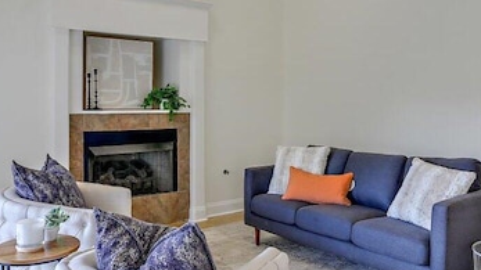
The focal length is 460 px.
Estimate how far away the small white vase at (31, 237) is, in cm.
220.9
